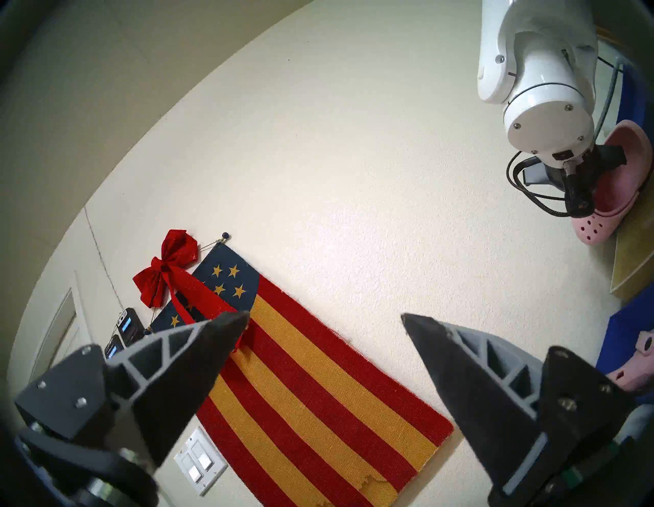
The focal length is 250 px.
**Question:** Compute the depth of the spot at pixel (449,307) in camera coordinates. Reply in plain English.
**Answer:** From where the picture was taken, the spot at pixel (449,307) is about 457 mm away.

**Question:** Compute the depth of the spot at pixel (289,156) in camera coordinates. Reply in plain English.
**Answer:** From where the picture was taken, the spot at pixel (289,156) is about 822 mm away.

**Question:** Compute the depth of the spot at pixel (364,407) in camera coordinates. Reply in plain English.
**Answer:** From where the picture was taken, the spot at pixel (364,407) is about 420 mm away.

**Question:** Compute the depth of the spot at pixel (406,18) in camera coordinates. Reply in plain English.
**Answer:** From where the picture was taken, the spot at pixel (406,18) is about 1093 mm away.

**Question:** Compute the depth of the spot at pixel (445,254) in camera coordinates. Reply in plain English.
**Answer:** From where the picture was taken, the spot at pixel (445,254) is about 506 mm away.

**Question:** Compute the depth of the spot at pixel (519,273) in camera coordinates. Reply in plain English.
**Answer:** From where the picture was taken, the spot at pixel (519,273) is about 439 mm away.

